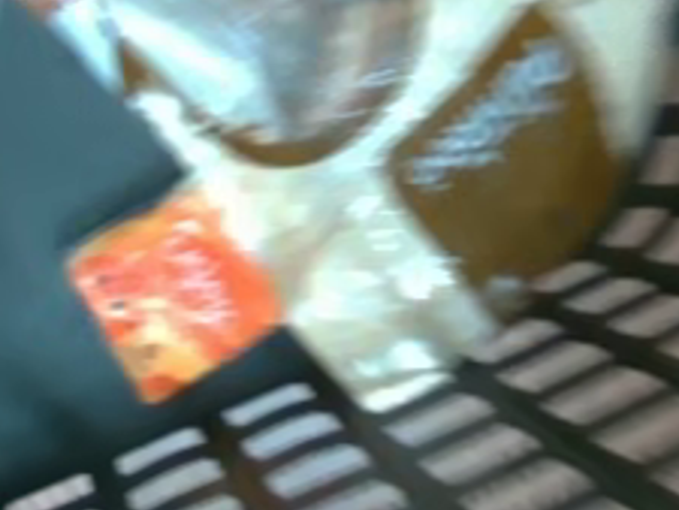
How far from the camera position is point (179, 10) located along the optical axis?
27.3 centimetres

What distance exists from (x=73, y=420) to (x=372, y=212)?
118mm

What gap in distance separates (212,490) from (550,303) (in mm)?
117

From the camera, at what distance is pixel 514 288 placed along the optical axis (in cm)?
29.8

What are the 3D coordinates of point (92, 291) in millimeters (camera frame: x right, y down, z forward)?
(-73, 11, 281)

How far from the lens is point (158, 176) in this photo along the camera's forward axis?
1.011 ft

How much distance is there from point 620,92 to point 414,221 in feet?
0.253

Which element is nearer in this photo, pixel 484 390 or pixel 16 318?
pixel 484 390

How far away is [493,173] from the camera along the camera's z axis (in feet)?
0.938

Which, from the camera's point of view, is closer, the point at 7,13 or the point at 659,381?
the point at 659,381

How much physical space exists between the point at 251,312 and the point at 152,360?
33 mm

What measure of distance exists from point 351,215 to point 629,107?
0.315ft

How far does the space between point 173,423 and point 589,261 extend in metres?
0.141

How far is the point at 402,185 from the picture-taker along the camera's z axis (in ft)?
0.911

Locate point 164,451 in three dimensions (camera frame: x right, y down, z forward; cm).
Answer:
(-5.4, 6.0, 29.5)

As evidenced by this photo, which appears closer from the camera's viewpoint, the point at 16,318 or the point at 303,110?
the point at 303,110

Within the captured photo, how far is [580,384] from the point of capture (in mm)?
267

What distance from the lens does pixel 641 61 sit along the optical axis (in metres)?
0.310

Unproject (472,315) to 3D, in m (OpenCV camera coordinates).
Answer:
(0.038, 0.018, 0.291)

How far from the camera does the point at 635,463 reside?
23.0 cm

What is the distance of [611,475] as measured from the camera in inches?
8.99
